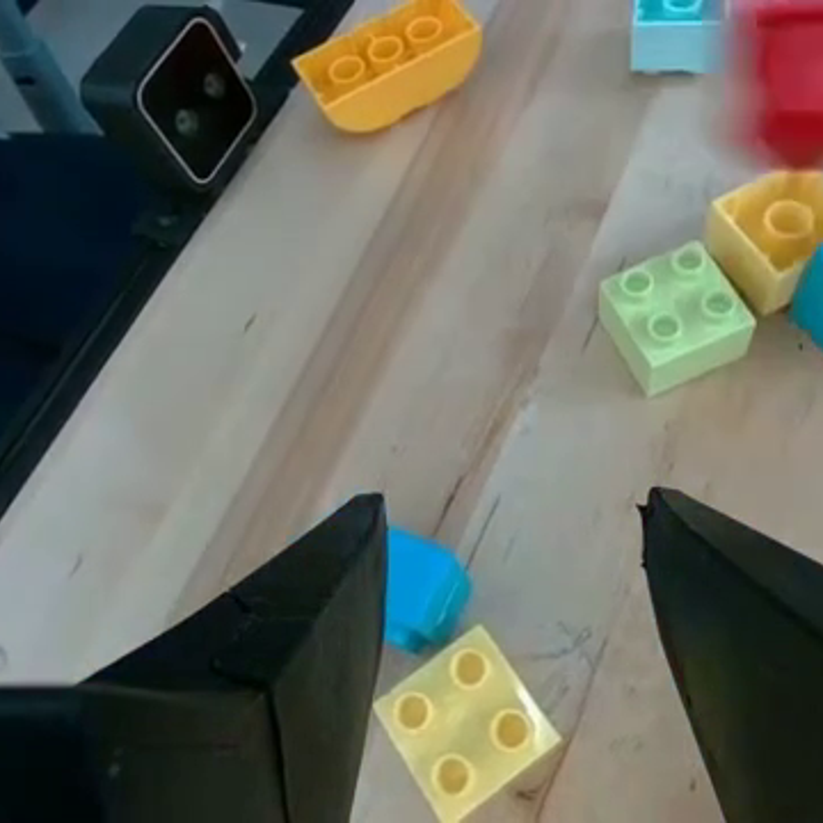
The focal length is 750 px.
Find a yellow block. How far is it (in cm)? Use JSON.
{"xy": [465, 721], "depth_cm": 16.7}
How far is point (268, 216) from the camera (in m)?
0.271
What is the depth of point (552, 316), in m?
0.233
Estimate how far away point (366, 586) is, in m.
0.088
